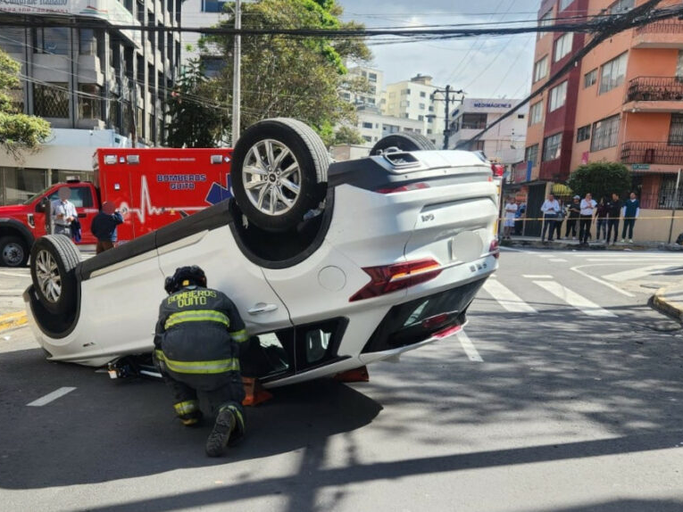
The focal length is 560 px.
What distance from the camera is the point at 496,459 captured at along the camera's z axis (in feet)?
11.6

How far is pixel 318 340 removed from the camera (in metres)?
3.97

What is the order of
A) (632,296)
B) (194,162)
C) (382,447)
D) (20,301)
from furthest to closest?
(194,162)
(632,296)
(20,301)
(382,447)

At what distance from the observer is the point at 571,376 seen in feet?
17.4

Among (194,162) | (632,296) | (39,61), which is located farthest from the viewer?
(39,61)

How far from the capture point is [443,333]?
4111 millimetres

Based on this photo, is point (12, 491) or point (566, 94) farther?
point (566, 94)

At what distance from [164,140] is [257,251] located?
40.0m

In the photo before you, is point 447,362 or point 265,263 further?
point 447,362

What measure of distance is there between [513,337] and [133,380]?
4315 mm

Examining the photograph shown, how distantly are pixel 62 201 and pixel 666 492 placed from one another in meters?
12.2

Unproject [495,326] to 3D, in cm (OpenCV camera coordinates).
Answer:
(201, 91, 736)

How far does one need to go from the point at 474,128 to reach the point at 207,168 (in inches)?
2370

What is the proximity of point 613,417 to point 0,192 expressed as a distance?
31.1 metres

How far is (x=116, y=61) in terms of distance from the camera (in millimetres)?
31078

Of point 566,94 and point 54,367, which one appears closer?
point 54,367

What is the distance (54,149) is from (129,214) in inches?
700

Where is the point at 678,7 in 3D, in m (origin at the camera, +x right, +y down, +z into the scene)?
(5.97, -4.41, 10.10)

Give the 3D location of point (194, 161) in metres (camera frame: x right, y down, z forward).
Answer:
(-3.49, -2.23, 13.23)

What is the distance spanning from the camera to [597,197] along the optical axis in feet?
75.7

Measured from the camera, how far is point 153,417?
420cm

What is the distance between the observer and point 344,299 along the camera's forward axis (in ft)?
11.7

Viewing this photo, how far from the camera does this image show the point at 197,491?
311cm
